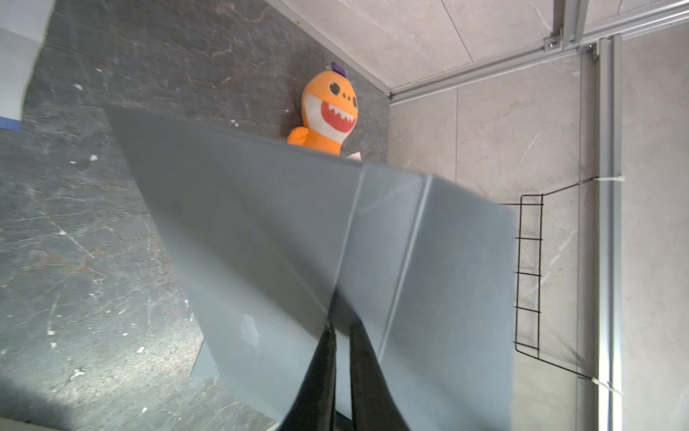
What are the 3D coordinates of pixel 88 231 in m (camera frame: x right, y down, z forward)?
(-0.279, 0.026, 0.262)

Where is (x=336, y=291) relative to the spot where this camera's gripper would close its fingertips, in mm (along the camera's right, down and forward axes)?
(-3, -18, 3)

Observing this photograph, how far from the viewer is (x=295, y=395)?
13.7cm

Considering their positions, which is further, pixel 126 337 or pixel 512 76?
pixel 512 76

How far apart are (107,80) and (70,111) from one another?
48mm

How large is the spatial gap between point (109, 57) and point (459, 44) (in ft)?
2.115

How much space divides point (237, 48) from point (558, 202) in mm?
702

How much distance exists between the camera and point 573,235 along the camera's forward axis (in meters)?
0.516

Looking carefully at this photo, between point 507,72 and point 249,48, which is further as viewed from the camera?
point 507,72

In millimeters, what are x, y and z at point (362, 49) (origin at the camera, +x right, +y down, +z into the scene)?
(47, -361, 593)

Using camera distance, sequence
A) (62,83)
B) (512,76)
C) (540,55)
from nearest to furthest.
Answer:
(62,83) < (540,55) < (512,76)

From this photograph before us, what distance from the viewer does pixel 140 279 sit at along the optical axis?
296mm

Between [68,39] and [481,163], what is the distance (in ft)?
2.504

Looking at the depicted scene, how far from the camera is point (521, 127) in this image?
0.587m

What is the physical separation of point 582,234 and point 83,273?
825mm

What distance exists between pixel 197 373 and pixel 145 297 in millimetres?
132

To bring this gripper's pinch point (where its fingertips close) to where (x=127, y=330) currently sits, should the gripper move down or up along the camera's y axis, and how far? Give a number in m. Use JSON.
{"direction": "down", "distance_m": 0.090}

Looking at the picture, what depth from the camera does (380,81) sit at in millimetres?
733

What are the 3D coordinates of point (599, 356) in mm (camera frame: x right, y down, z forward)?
(497, 275, 467)

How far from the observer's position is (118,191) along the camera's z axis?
28.0 centimetres

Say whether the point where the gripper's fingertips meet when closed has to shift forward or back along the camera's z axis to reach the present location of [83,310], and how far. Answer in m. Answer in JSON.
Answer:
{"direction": "forward", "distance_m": 0.165}

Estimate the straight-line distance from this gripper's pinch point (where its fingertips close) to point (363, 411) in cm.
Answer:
3.5

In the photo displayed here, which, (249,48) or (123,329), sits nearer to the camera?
(123,329)

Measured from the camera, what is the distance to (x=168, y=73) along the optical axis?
1.030 ft

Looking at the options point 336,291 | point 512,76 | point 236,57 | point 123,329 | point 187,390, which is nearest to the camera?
point 336,291

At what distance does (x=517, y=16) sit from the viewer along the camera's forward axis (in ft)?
1.579

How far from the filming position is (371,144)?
66.9 cm
